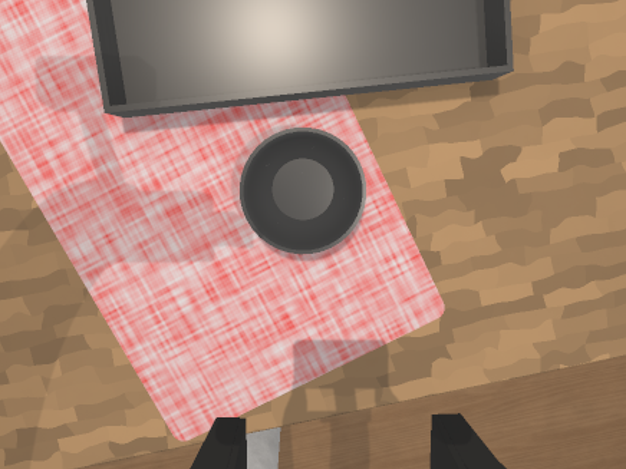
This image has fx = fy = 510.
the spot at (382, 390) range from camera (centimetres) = 45.2
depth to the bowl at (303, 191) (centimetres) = 42.1
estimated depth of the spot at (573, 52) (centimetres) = 41.5
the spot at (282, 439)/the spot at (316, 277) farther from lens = spot at (282, 439)
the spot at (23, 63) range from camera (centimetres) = 40.5
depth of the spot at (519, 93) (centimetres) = 41.9
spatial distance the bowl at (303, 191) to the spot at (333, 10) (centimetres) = 14.5
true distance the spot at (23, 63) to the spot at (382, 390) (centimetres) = 40.2
